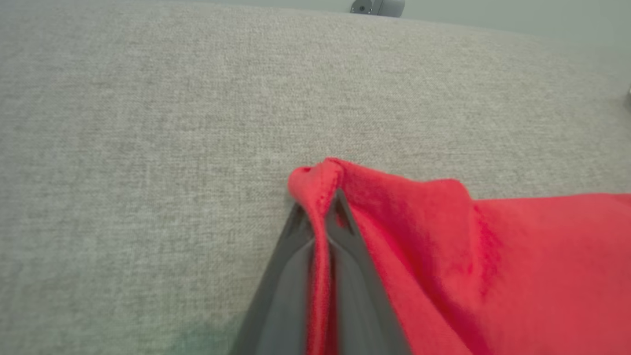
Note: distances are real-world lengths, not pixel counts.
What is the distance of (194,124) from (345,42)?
10.2cm

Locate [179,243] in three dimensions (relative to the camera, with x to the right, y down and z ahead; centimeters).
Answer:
(-4.2, 2.1, 8.7)

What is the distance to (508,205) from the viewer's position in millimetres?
116

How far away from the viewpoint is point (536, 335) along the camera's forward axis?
0.287 ft

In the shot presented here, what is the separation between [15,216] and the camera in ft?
0.270

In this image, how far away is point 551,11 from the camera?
1.785 ft

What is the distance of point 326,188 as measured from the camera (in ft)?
0.313

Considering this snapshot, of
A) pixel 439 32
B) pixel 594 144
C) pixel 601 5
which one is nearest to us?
pixel 594 144

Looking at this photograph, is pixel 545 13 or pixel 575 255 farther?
pixel 545 13

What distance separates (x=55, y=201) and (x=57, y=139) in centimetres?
2.7

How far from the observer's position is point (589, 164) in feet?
0.459

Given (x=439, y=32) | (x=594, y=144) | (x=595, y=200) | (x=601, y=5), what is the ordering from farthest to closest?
(x=601, y=5) → (x=439, y=32) → (x=594, y=144) → (x=595, y=200)

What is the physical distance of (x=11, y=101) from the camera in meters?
0.104

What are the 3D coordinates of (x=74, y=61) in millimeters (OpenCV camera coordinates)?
(-108, -52, 121)

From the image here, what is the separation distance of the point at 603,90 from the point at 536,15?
50.6 cm

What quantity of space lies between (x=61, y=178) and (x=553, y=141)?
21.6 cm

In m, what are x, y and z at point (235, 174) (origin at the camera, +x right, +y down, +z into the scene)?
(-0.029, -0.001, 0.103)

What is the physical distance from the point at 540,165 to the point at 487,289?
0.076 m

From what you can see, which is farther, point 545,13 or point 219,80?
point 545,13

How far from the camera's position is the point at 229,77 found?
0.428 feet

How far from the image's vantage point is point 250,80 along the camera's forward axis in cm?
13.1

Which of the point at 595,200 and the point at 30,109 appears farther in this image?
the point at 595,200

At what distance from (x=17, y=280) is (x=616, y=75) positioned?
36.0cm
